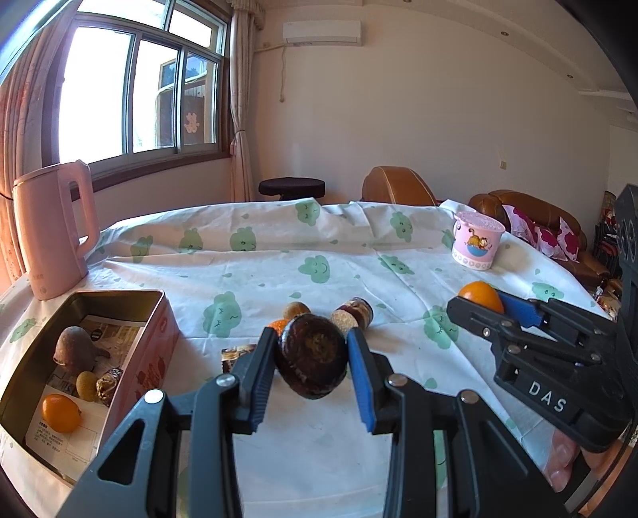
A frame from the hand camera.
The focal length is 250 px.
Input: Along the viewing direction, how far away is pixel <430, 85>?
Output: 171.5 cm
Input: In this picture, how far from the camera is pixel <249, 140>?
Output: 217.0 cm
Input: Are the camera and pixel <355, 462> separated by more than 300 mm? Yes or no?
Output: No
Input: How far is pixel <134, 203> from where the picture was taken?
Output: 108.7 cm
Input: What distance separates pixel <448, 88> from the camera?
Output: 168.0 cm
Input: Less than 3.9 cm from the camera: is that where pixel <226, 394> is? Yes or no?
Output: No
